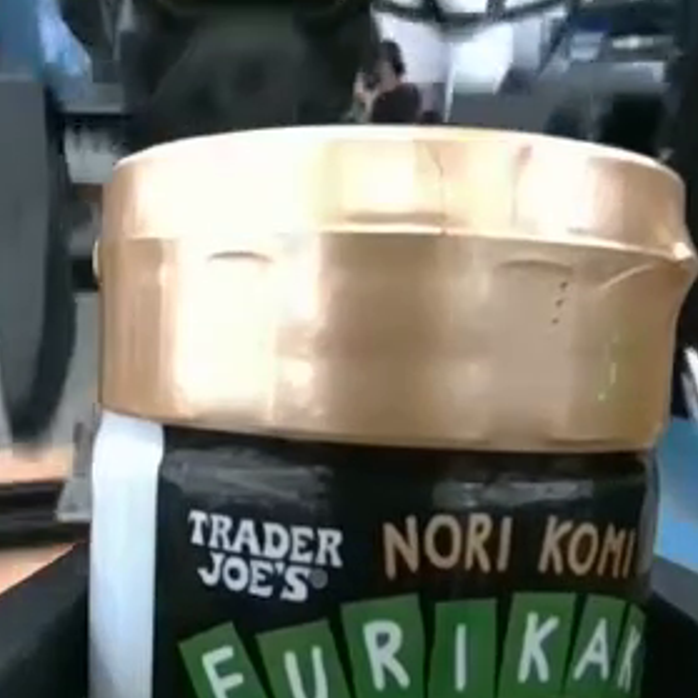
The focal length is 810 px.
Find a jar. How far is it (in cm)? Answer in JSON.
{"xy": [394, 291], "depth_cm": 6.6}
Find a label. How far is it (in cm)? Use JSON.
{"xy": [399, 589], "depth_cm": 6.7}
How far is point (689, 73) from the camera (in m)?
0.483
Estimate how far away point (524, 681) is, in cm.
6.9
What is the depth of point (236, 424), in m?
0.071
